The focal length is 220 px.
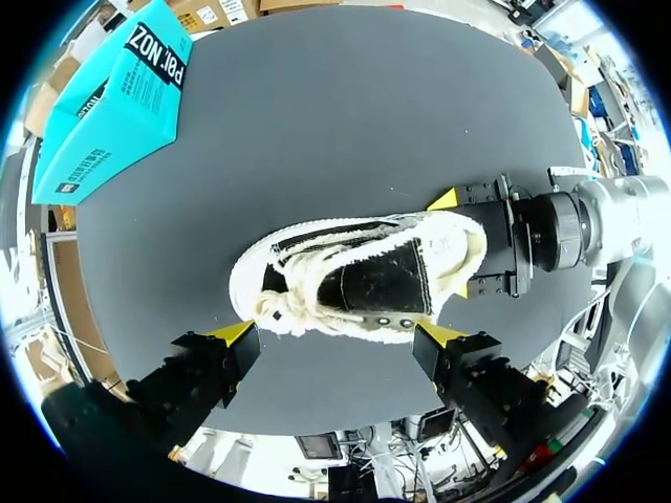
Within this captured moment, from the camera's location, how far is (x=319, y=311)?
150 mm

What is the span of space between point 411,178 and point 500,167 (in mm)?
149

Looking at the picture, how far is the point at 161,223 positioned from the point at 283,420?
0.34 metres

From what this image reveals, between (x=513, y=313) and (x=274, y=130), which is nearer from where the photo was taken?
(x=274, y=130)

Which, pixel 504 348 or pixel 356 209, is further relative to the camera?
pixel 504 348

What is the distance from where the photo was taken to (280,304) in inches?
6.68

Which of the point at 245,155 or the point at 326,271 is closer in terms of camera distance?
the point at 326,271

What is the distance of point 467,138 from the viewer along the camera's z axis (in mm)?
229

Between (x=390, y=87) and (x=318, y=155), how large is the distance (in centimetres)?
13.4

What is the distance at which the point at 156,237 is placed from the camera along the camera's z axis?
0.23m

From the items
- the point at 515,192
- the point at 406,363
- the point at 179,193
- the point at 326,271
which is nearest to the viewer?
the point at 326,271

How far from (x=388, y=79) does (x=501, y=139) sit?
185 mm

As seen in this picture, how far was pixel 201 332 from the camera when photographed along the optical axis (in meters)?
0.24

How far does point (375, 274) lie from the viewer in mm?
148

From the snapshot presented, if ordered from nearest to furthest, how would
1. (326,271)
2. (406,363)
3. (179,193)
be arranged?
(326,271) → (179,193) → (406,363)

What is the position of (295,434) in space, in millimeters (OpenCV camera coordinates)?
(-69, 306, 259)

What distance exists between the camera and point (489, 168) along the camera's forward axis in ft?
0.77

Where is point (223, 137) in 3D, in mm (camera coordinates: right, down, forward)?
(-137, -131, 219)

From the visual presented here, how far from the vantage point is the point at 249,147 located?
0.22 meters

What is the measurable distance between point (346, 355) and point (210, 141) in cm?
31.2

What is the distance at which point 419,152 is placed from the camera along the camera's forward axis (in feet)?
0.75

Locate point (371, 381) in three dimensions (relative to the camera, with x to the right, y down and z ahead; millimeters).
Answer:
(45, 180, 252)
